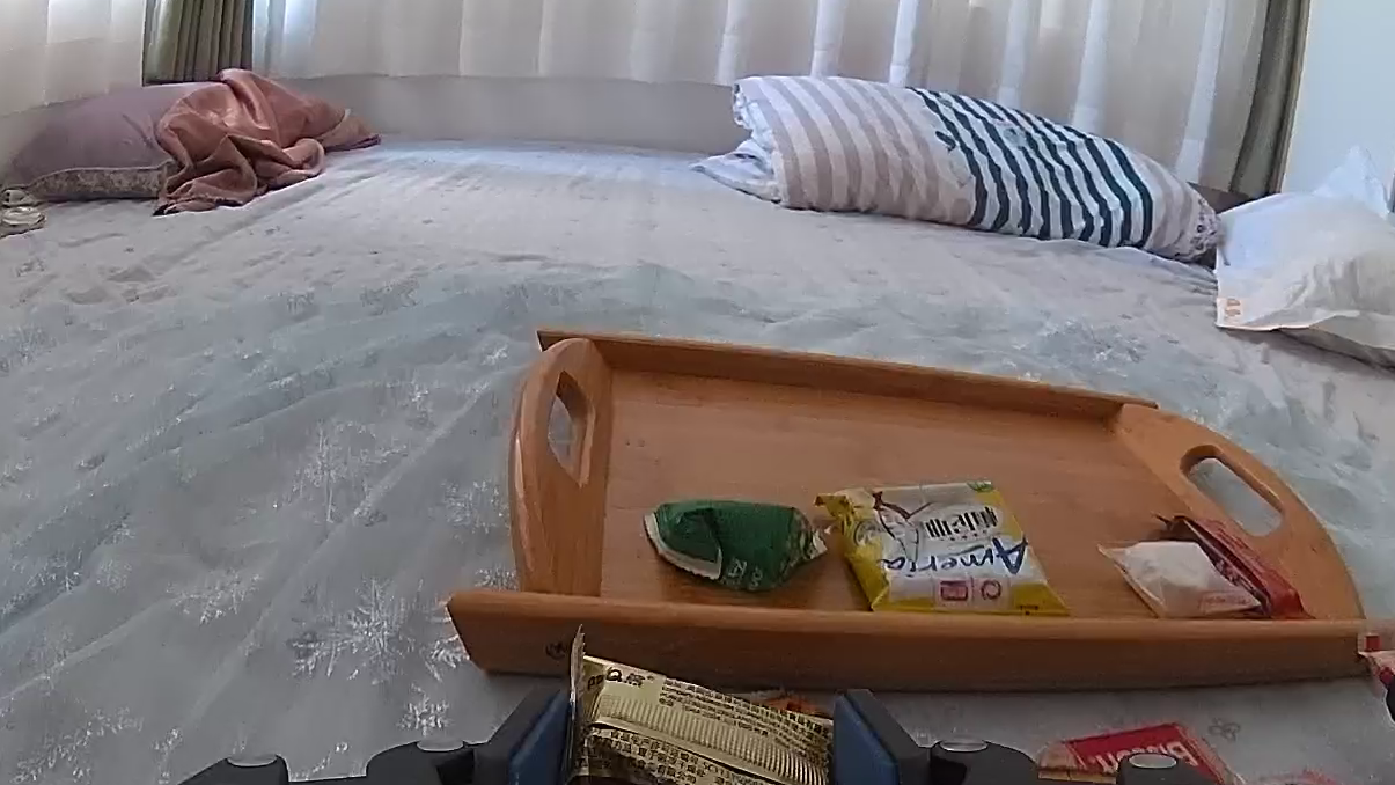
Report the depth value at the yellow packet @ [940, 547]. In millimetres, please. 307 millimetres.
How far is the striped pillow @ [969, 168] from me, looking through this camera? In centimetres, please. 126.8 centimetres.
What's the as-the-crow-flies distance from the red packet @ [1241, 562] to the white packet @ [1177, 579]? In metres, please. 0.056 metres.
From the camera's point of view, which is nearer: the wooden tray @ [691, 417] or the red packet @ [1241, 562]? The red packet.
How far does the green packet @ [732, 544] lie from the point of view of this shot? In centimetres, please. 28.5 centimetres.
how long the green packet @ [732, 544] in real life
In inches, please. 2.4 inches.
